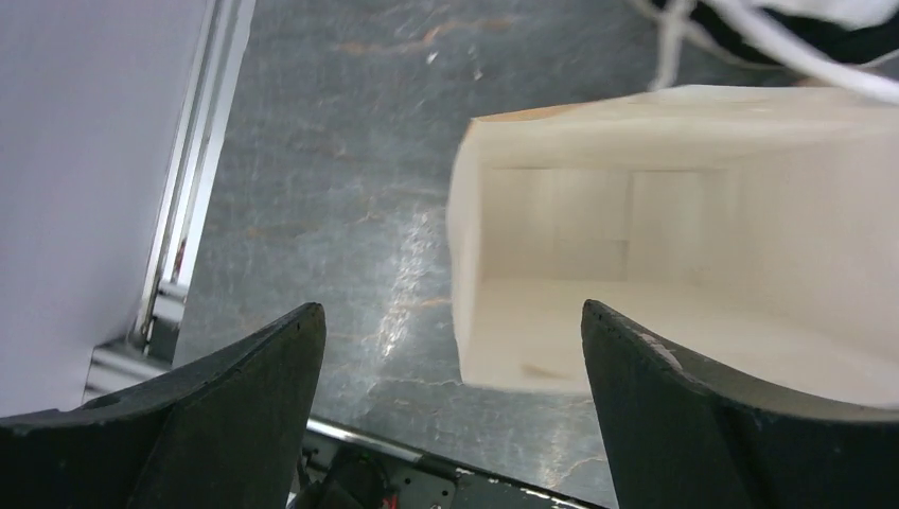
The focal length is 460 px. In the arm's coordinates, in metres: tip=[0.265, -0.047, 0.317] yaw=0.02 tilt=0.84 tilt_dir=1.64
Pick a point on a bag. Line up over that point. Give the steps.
Bag: at (688, 204)
Where the gripper would land: (472, 262)
Offset right in the picture ~ 0.195 m
Offset up in the picture ~ 0.054 m
Picture right, in the arm's axes = (cos(yaw), sin(yaw)) = (cos(0.02), sin(0.02)) = (1.000, 0.020)
Picture up, in the arm's axes = (-sin(yaw), cos(yaw)) = (-0.020, 1.000)
Move = offset right * picture right + offset up * picture up = 0.195 * (1.000, 0.020) + 0.054 * (-0.020, 1.000) = (0.194, 0.058) m
Goal = tip + move = (0.265, -0.047) + (0.194, 0.058) = (0.459, 0.011) m
Length of the move = sqrt(0.194**2 + 0.058**2) = 0.202 m
Lined up already (within 0.02 m)? 0.202 >= 0.02, so no
